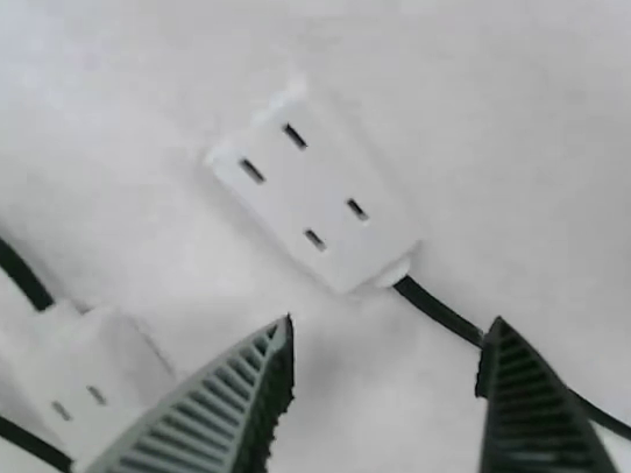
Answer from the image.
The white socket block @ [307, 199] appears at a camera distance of 0.141 m.
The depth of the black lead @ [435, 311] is 0.155 m.
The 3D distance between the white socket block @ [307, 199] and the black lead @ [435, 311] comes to 0.052 m.
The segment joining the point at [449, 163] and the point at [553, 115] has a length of 0.028 m.
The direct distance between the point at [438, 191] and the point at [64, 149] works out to 0.102 m.
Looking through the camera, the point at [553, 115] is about 0.136 m away.
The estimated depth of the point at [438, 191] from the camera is 0.145 m.
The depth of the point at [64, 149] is 0.144 m.
